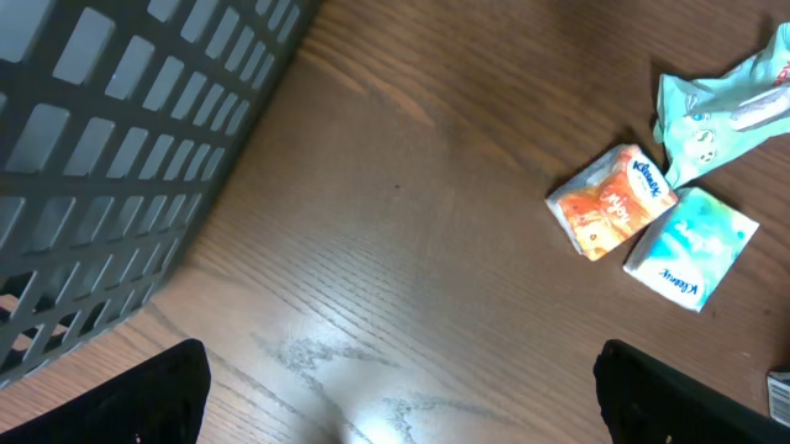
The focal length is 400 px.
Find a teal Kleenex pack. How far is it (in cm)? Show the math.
Pixel: (693, 242)
Endpoints: (658, 292), (720, 203)
Size in pixels = √((720 - 658)² + (292 - 203)²) = 108 px
Physical size ≈ 7.4 cm
Distance from the camera = focal length × physical size / size in pixels = 400 × 7.4 / 108 = 27.4 cm
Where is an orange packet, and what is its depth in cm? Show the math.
Pixel: (615, 196)
Endpoints: (567, 231), (656, 167)
Size in pixels = √((656 - 567)² + (231 - 167)²) = 110 px
Physical size ≈ 7.4 cm
Distance from the camera = focal length × physical size / size in pixels = 400 × 7.4 / 110 = 26.9 cm
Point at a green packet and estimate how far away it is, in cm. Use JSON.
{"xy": [722, 112], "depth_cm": 26.2}
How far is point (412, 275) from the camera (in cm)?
31.6
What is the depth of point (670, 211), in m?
0.28
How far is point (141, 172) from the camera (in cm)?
20.1
